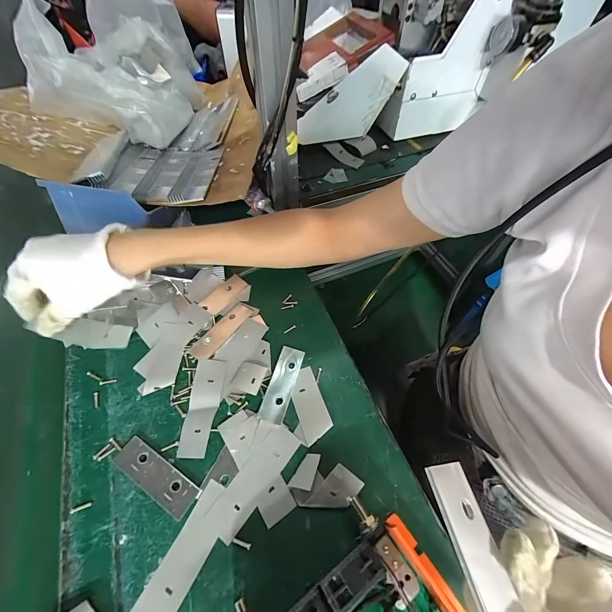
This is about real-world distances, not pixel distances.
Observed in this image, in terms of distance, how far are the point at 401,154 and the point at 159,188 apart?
0.400 m

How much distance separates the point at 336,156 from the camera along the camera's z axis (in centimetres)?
49.9

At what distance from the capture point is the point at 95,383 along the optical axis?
11.79 inches

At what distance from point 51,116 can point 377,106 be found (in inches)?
18.91

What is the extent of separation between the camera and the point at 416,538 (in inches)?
9.16

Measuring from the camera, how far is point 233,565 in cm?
22.3

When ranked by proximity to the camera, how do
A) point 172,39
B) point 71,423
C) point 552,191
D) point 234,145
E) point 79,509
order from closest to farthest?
point 552,191
point 79,509
point 71,423
point 234,145
point 172,39

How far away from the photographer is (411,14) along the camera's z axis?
42.0 cm

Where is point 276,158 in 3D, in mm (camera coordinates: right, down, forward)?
(-39, -194, 383)

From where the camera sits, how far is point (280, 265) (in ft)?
1.137

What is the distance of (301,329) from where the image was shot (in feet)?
1.106

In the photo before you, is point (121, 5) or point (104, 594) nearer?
point (104, 594)

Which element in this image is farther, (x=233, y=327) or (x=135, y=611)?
(x=233, y=327)

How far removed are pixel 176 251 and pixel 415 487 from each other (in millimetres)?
302

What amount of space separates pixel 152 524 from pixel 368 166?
541 mm

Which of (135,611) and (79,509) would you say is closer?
(135,611)

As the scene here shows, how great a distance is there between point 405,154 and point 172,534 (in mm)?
600

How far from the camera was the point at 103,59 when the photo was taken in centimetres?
48.9

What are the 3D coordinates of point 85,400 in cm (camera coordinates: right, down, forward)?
(-22.1, 9.5, 29.1)

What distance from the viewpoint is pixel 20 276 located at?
245 millimetres

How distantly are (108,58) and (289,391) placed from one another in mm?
630

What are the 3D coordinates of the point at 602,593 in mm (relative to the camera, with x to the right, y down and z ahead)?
(129, 126, 127)

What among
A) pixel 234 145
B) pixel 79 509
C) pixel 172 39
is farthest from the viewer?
pixel 172 39
